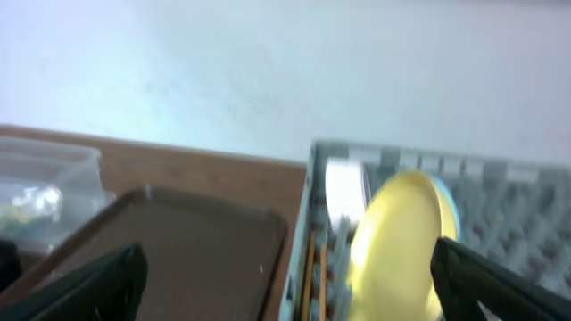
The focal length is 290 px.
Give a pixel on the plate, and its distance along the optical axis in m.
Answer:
(398, 241), 0.322 m

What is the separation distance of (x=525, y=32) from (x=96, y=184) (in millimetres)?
766

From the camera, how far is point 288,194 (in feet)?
1.833

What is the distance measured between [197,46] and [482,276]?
61.4cm

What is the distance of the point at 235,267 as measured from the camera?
1.321ft

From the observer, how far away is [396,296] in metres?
0.295

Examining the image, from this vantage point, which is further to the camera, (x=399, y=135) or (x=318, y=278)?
(x=399, y=135)

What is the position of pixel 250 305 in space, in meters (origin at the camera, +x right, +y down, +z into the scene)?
(-0.040, 0.180, 0.355)

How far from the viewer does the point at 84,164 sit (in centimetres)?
42.7

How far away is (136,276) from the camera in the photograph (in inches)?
3.54

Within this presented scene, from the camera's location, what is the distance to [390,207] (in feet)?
1.133

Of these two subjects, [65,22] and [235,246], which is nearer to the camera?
[235,246]

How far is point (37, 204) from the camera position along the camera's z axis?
1.452 feet

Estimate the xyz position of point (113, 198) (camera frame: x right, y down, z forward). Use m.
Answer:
(-0.300, 0.070, 0.511)

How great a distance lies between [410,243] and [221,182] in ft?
1.261

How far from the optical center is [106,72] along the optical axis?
644 millimetres

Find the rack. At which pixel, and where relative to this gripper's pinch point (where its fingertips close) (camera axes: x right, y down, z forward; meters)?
(508, 178), offset (0.412, 0.001, 0.428)

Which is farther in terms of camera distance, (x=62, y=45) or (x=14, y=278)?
(x=62, y=45)

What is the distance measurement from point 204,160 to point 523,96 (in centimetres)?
64.8
